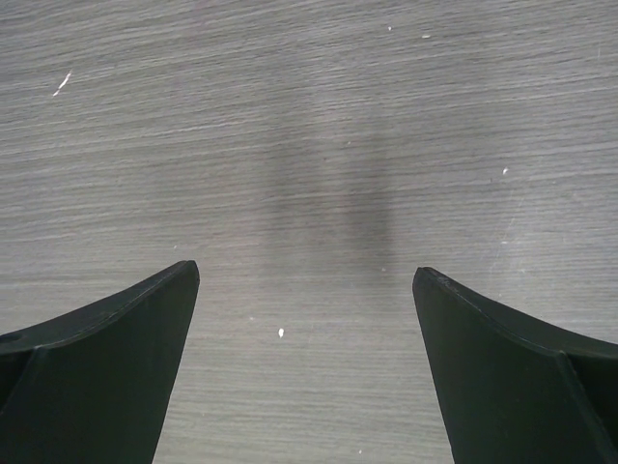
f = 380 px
Could you estimate how far the spot at pixel (254, 328) is from the camera? Use a full sentence.
Answer:
Measured from the camera, the spot at pixel (254, 328) is 262 mm away.
Does the spot at pixel (463, 250) lie farther from the camera than the spot at pixel (99, 137)? Yes or no?
Answer:
no
Distance of the spot at pixel (4, 196) from the lens? Use a full sentence.
Answer:
The camera depth at the spot at pixel (4, 196) is 296 mm.
The spot at pixel (123, 131) — depth? Use a full sentence.
Answer:
The spot at pixel (123, 131) sits 267 mm from the camera.
Which object lies further away from the lens, the spot at pixel (302, 262) or the spot at pixel (74, 293)? Use a full sentence.
Answer:
Between the spot at pixel (302, 262) and the spot at pixel (74, 293), the object deeper in the scene is the spot at pixel (74, 293).
Roughly how far is the spot at pixel (99, 137) from the spot at pixel (123, 131) in the actual scene? Use a full sentence.
Answer:
The segment joining the spot at pixel (99, 137) and the spot at pixel (123, 131) has a length of 20 mm.
Taking depth into account, what's the distance between the spot at pixel (254, 328) and the spot at pixel (302, 262)? Use a full sentence.
Answer:
Going straight from the spot at pixel (254, 328) to the spot at pixel (302, 262) covers 59 mm.
